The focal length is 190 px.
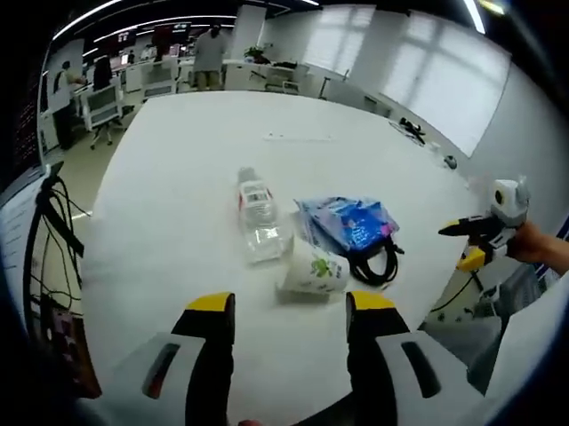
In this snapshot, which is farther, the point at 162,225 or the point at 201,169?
the point at 201,169

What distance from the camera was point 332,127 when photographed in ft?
2.42

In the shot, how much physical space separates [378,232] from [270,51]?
6.30 meters

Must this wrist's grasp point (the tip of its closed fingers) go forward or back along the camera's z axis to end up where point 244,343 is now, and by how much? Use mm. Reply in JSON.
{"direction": "forward", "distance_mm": 65}

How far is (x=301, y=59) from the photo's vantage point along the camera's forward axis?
336.1cm

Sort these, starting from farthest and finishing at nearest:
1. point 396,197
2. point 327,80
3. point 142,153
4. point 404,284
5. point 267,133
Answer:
1. point 327,80
2. point 267,133
3. point 396,197
4. point 142,153
5. point 404,284

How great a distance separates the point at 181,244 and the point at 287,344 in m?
0.21

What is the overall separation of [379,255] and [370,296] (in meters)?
0.27

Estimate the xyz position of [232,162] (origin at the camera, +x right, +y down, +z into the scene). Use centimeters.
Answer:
(-13.4, -11.5, 41.3)

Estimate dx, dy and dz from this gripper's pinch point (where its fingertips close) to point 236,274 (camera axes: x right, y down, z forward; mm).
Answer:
(-74, 37, 125)

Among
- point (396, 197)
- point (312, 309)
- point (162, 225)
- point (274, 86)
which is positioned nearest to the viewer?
point (312, 309)

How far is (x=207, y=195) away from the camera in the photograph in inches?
13.04

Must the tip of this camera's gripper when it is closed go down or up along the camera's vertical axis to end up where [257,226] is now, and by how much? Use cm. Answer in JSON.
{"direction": "up", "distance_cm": 2.8}

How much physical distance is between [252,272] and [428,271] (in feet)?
1.25

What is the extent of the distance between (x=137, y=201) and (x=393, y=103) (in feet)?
9.87

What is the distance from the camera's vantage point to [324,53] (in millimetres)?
2814

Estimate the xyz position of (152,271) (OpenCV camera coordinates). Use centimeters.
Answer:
(-20.1, 8.5, 21.1)

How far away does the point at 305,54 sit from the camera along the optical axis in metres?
3.22

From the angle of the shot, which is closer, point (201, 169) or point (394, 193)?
point (201, 169)

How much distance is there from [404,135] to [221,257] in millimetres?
1527

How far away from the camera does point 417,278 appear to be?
1.040ft

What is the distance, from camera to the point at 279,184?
400 millimetres

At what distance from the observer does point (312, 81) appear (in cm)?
275.2

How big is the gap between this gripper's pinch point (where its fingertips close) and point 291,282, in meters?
0.10

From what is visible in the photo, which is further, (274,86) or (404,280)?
(274,86)

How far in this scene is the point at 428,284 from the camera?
0.31 metres

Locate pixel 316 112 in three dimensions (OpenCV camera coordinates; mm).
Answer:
(130, -497, 840)
